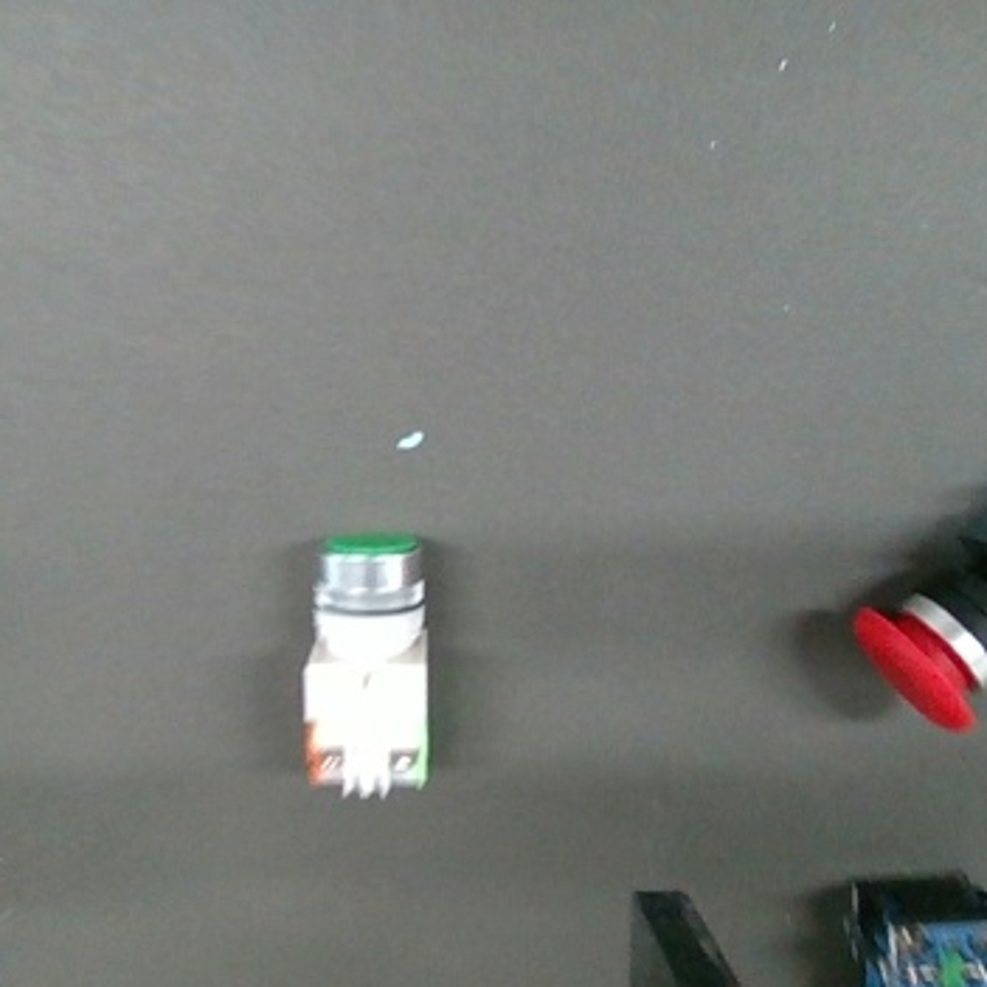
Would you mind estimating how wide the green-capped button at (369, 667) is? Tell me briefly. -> Best guess: 3.0 centimeters.
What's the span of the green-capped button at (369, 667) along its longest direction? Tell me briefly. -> 6.5 centimeters or so.
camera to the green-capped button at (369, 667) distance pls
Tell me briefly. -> The depth is 27.0 centimeters.
